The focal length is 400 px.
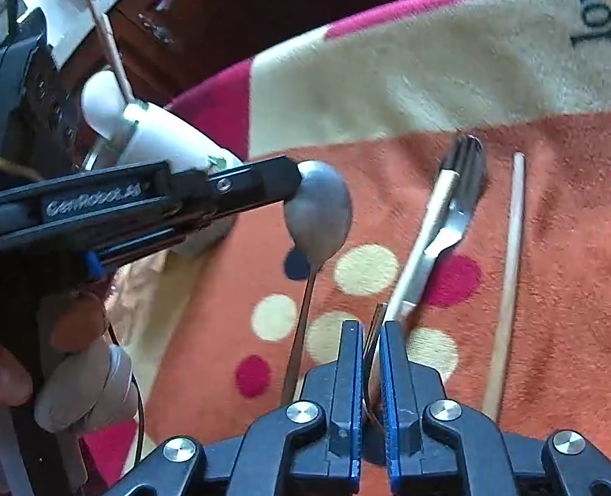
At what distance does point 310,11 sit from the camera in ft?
3.425

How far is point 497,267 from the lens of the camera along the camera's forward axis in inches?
6.59

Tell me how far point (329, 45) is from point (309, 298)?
0.185 m

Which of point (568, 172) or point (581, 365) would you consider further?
point (568, 172)

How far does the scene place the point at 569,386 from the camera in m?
0.123

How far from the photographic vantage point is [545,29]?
156mm

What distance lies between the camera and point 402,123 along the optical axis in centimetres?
23.1

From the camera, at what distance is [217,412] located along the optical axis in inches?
9.85

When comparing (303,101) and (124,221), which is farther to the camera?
(303,101)

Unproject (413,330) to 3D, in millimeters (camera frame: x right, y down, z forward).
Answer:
(51, 40, 183)

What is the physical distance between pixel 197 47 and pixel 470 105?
36.91 inches

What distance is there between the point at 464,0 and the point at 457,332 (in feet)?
0.623

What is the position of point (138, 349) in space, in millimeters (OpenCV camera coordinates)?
(-166, 99, 358)

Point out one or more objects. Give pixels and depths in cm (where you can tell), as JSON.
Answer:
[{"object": "dark chopstick", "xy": [374, 335]}, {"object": "spoon", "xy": [319, 213], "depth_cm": 19.1}, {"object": "blanket-covered tabletop", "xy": [583, 226], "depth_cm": 14.4}]

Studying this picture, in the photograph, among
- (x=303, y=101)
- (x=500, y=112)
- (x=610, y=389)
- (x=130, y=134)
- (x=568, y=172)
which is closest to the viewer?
(x=610, y=389)

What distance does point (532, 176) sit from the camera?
0.169 m

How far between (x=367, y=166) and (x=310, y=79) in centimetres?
9.5

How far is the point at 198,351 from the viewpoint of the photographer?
0.955ft
